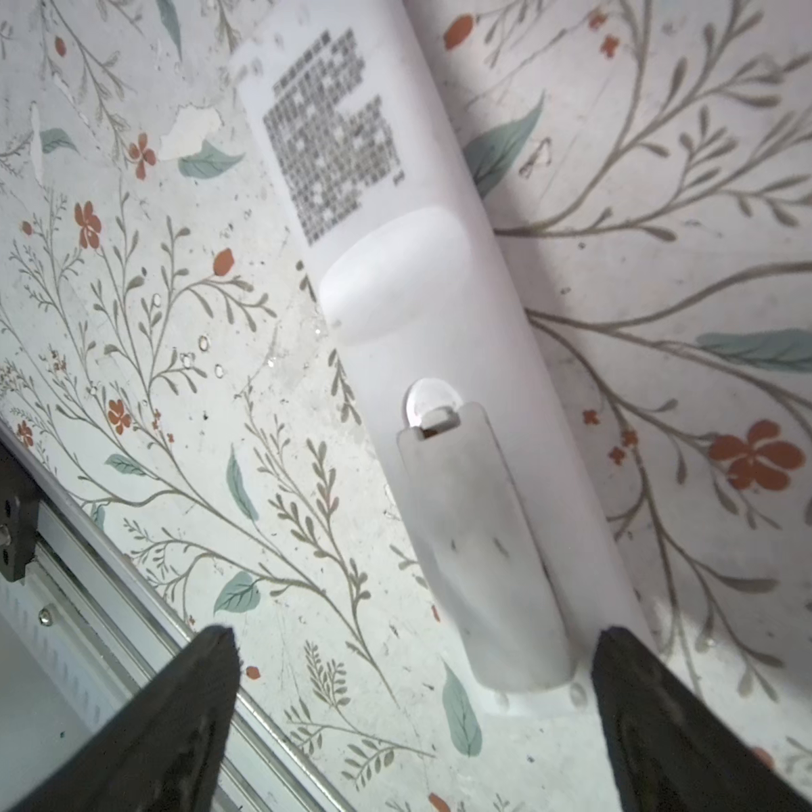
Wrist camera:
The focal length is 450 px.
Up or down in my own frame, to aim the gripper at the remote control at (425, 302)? Up.
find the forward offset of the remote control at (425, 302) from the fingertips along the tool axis 4.1 cm.
